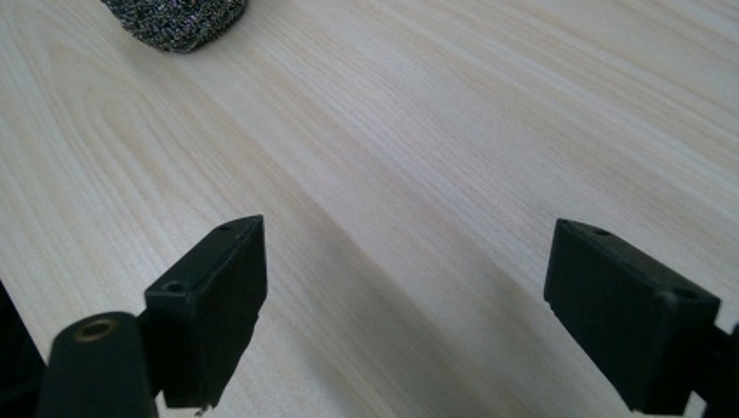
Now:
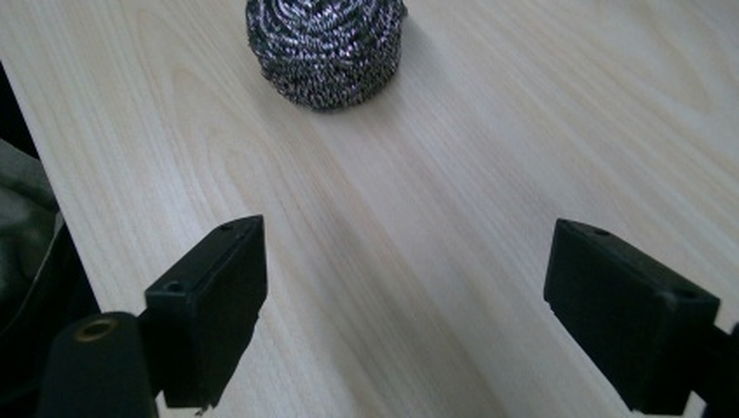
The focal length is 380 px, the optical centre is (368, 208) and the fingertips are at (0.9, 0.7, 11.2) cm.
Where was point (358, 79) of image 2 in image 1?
[196, 3]
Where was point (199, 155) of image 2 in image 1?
[78, 113]
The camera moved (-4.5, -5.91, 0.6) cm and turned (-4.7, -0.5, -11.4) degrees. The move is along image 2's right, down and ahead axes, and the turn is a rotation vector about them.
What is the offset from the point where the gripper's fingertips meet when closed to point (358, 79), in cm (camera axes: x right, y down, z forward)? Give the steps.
Match in image 1: (196, 3)
Lens distortion: small
Corrected for the turn = (196, 3) rotated by (4.7, 0.5, 11.4) degrees = (240, -70)
Shift in y = -70 - 79 = -149 px
Pixels from centre = -70 - 208 = -278 px
Depth = (focal length * move down - pixels from centre * move ahead) / shift = (380 * (-5.91) - (-278) * 0.6) / (-149) = (-2245.8 - (-166.8)) / (-149) = -2079 / (-149) = 14.0 cm
Right of the camera = (x - centre x) * depth / focal length = (358 - 368) * 14.0 / 380 = -0.4 cm
Down from the camera = (y - centre y) * depth / focal length = (79 - 208) * 14.0 / 380 = -4.8 cm
Offset = (right, down, depth) - fingertips = (-0.4, -4.8, 14.0) - (0.9, 0.7, 11.2) = (-1.3, -5.5, 2.8) cm
Between the fingers? no
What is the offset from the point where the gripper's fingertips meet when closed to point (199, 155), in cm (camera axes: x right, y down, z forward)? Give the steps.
Match in image 1: (78, 113)
Lens distortion: small
Corrected for the turn = (78, 113) rotated by (4.7, 0.5, 11.4) degrees = (103, 23)
Shift in y = 23 - 155 = -132 px
Pixels from centre = 23 - 208 = -185 px
Depth = (focal length * move down - pixels from centre * move ahead) / shift = (380 * (-5.91) - (-185) * 0.6) / (-132) = (-2245.8 - (-111)) / (-132) = -2134.8 / (-132) = 16.2 cm
Right of the camera = (x - centre x) * depth / focal length = (199 - 368) * 16.2 / 380 = -7.2 cm
Down from the camera = (y - centre y) * depth / focal length = (155 - 208) * 16.2 / 380 = -2.3 cm
Offset = (right, down, depth) - fingertips = (-7.2, -2.3, 16.2) - (0.9, 0.7, 11.2) = (-8.1, -3.0, 5.0) cm
Between the fingers? no
